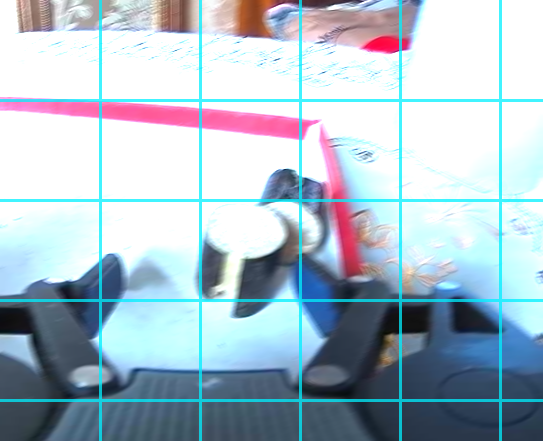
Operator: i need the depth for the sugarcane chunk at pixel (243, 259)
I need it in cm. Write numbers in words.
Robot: fourteen centimetres
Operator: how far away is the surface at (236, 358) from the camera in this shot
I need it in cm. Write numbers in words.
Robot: fifteen centimetres
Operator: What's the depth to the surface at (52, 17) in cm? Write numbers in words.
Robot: sixty-nine centimetres
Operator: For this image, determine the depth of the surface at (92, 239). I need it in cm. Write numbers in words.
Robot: eighteen centimetres
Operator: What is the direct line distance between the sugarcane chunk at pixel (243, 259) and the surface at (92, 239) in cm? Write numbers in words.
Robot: nine centimetres
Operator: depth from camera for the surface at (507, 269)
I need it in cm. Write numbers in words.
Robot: twenty centimetres
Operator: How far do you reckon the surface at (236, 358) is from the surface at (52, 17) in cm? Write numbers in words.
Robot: eighty-six centimetres
